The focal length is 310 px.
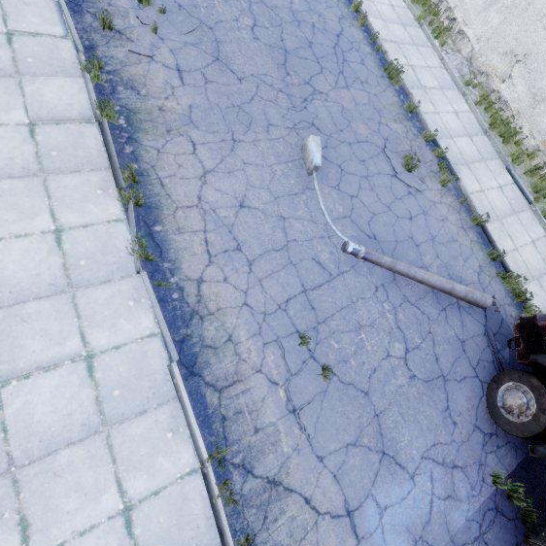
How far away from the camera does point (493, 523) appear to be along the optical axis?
19.5ft

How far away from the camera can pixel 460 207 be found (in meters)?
8.77

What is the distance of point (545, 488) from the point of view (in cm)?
665

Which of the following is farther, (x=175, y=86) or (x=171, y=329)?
(x=175, y=86)

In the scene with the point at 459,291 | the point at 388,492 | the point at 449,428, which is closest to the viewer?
the point at 388,492

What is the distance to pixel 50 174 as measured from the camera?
503 cm

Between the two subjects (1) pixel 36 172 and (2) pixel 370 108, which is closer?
(1) pixel 36 172

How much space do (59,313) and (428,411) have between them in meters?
6.71

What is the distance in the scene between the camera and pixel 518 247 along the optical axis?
9.16m

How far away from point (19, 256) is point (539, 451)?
902 cm

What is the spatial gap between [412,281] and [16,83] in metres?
8.60

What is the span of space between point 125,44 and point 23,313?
225 inches

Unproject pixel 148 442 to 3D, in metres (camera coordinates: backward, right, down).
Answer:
(-4.41, -1.72, 2.33)

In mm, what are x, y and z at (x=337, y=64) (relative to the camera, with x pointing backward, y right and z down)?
(-8838, 1899, -6111)

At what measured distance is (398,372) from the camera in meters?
6.24

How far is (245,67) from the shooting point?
7.43 metres

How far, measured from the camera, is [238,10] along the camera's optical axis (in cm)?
802

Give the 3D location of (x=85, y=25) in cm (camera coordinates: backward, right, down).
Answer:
(-617, -378, -501)

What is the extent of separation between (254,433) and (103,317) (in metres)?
2.89

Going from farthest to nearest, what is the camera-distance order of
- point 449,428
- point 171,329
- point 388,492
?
point 449,428, point 388,492, point 171,329

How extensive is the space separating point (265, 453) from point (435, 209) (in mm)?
7251

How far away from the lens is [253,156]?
6.64 metres

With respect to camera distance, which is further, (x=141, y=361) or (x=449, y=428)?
(x=449, y=428)
